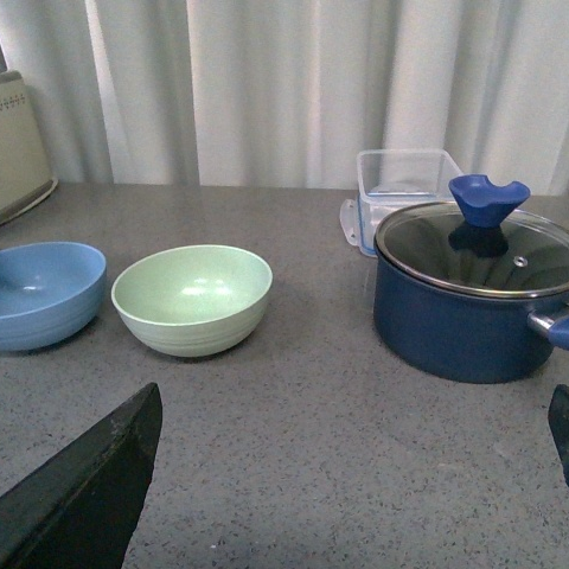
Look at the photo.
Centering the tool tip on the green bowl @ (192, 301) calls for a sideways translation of twelve centimetres left.
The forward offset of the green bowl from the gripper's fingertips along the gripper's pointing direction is thirty-one centimetres.
